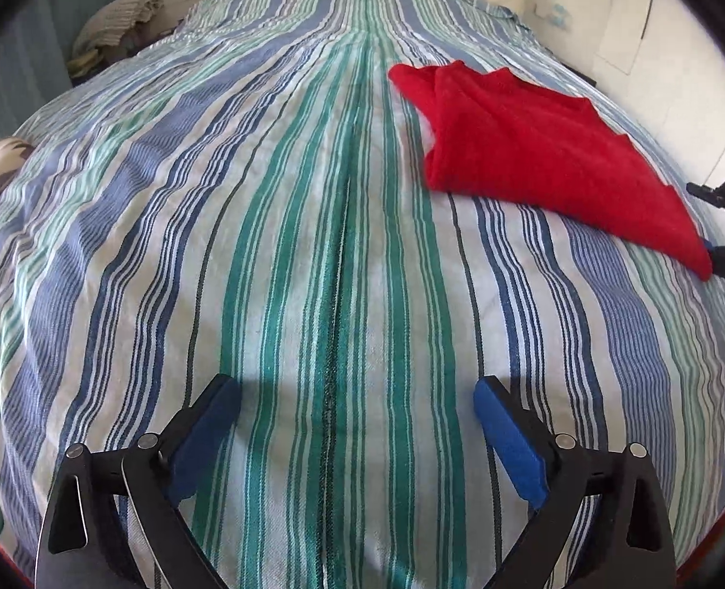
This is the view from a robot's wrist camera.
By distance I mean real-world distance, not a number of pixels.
**Measure how far point (379, 133) and point (226, 441) are from each other.**
about 194 mm

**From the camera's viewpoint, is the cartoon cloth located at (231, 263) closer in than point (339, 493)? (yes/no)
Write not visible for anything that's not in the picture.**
not visible

**Please tell me whether point (431, 211) or point (359, 531) is farther from the camera.**
point (431, 211)

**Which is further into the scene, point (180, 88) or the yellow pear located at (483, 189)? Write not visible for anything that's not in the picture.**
not visible

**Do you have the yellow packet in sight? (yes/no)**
no

